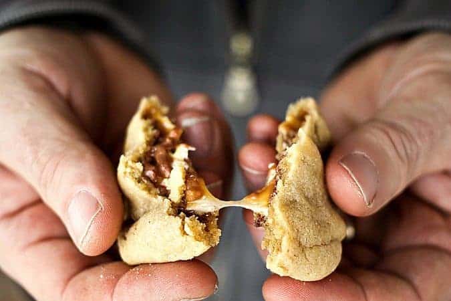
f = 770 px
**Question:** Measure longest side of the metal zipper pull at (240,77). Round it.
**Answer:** 4 centimeters

